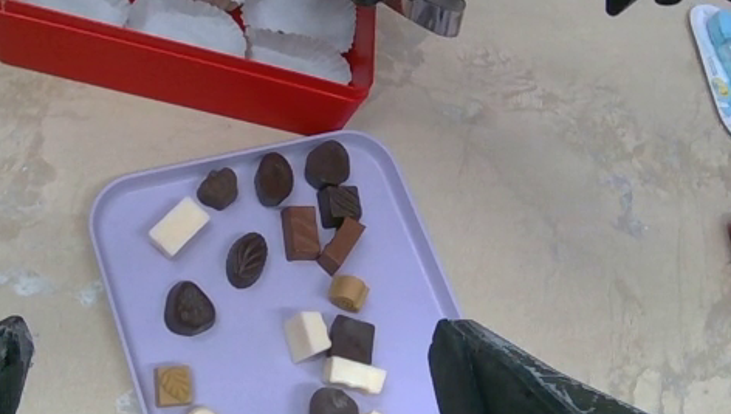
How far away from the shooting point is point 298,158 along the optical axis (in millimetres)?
467

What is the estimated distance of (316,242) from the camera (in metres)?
0.434

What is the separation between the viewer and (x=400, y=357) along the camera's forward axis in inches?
17.45

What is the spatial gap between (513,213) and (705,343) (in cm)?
18.8

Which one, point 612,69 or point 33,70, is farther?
point 612,69

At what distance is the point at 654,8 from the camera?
0.707 meters

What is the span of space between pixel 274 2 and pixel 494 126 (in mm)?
203

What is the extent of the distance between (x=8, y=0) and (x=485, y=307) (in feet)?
1.215

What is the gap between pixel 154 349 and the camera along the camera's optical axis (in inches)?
14.93

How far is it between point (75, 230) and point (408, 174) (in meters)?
0.242

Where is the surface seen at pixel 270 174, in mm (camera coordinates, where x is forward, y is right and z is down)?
(436, -64, -21)

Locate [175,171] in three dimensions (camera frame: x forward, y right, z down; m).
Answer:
(0.419, -0.123, -0.023)

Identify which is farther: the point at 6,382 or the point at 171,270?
the point at 171,270

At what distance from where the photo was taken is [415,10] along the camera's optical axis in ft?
1.303

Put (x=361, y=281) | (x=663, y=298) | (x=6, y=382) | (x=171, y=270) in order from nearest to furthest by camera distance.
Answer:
(x=6, y=382) → (x=171, y=270) → (x=361, y=281) → (x=663, y=298)

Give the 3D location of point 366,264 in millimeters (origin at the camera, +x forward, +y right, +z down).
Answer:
(459, -1, 39)

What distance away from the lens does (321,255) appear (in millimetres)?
435

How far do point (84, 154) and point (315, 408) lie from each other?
21.5 cm

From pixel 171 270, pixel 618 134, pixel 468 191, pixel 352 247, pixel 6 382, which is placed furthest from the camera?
pixel 618 134

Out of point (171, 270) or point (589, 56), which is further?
point (589, 56)

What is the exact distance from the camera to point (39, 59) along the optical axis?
405 mm

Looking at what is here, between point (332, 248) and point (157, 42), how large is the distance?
6.67 inches

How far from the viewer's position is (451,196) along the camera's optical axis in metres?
0.515
